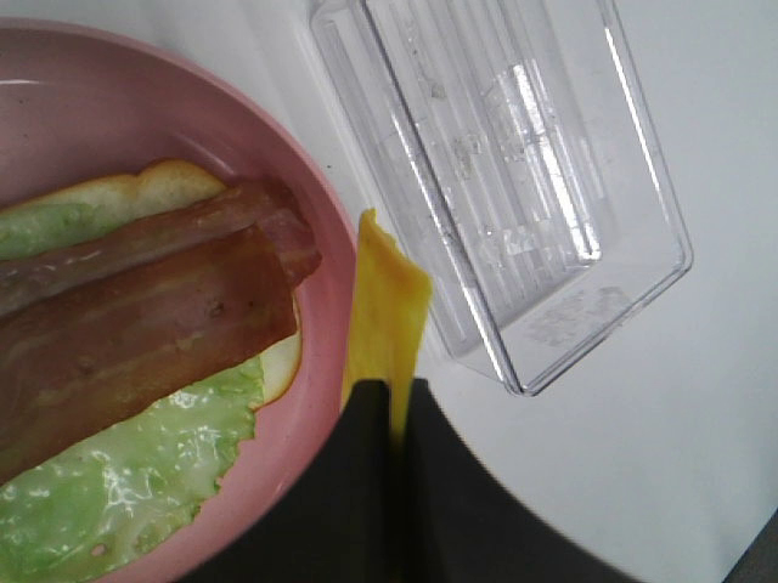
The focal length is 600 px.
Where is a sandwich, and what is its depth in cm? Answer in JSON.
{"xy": [150, 318], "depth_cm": 18.8}
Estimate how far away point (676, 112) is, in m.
0.39
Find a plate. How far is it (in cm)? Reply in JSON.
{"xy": [95, 103], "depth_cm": 20.7}
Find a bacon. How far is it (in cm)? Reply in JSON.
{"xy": [92, 352], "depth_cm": 18.1}
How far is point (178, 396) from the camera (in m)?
0.20
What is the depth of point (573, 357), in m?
0.26
